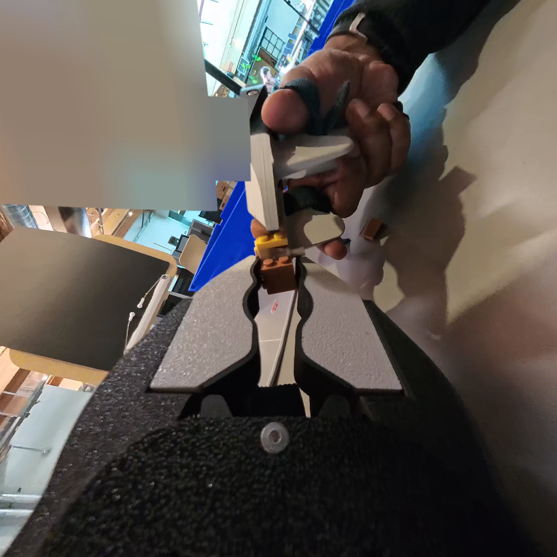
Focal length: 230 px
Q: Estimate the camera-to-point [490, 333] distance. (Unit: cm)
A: 10.4
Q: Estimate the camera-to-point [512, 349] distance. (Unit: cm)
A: 9.5
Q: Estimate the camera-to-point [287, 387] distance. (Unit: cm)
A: 13.2
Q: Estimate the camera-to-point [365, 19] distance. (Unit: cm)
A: 16.8
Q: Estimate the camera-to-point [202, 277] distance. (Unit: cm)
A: 43.0
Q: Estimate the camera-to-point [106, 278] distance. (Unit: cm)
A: 57.7
